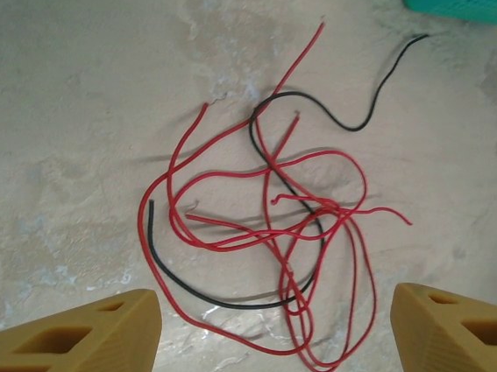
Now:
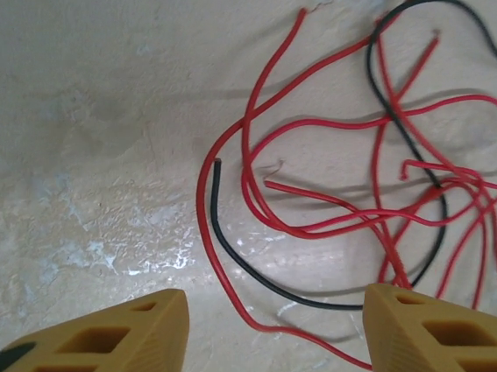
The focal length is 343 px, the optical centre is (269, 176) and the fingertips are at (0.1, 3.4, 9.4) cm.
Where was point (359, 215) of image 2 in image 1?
[256, 235]
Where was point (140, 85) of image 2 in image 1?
[97, 155]
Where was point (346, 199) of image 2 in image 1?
[247, 226]
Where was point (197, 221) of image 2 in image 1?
[139, 244]
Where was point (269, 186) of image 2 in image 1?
[190, 218]
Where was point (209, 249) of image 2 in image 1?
[151, 264]
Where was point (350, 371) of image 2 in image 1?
[266, 364]
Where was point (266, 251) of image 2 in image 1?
[190, 268]
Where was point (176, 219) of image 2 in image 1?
[123, 246]
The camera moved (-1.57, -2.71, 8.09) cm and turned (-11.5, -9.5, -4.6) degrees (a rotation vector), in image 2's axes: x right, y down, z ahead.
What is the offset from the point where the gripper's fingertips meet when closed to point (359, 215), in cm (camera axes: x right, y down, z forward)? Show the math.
In image 1: (256, 235)
Lens distortion: small
With the camera's turn undone = (256, 235) rotated by (11.5, 9.5, 4.6) degrees = (311, 167)
Shift in x = 311 - 359 = -48 px
Pixels from centre = 311 - 269 = 42 px
Depth = (focal length · move right - pixels from centre · move ahead) / shift = (343 · (-1.57) - 42 · 8.09) / (-48) = (-538.51 - 339.78) / (-48) = -878.29 / (-48) = 18.3 cm
Right of the camera = (x - centre x) · depth / focal length = (359 - 269) · 18.3 / 343 = 4.8 cm
Down from the camera = (y - centre y) · depth / focal length = (215 - 176) · 18.3 / 343 = 2.1 cm
Offset = (right, down, depth) - fingertips = (4.8, 2.1, 18.3) - (0.1, 3.4, 9.4) = (4.7, -1.3, 8.9) cm
If I closed now, would that point be between the fingertips? no
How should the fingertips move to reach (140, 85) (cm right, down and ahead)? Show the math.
In image 1: (97, 155)
Lens distortion: small
With the camera's turn undone = (97, 155) rotated by (11.5, 9.5, 4.6) degrees = (163, 76)
Shift in x = 163 - 140 = 23 px
Pixels from centre = 163 - 269 = -106 px
Depth = (focal length · move right - pixels from centre · move ahead) / shift = (343 · (-1.57) - (-106) · 8.09) / 23 = (-538.51 - (-857.54)) / 23 = 319.03 / 23 = 13.9 cm
Right of the camera = (x - centre x) · depth / focal length = (140 - 269) · 13.9 / 343 = -5.2 cm
Down from the camera = (y - centre y) · depth / focal length = (85 - 176) · 13.9 / 343 = -3.7 cm
Offset = (right, down, depth) - fingertips = (-5.2, -3.7, 13.9) - (0.1, 3.4, 9.4) = (-5.3, -7.1, 4.5) cm
If I closed now, would that point be between the fingertips? no
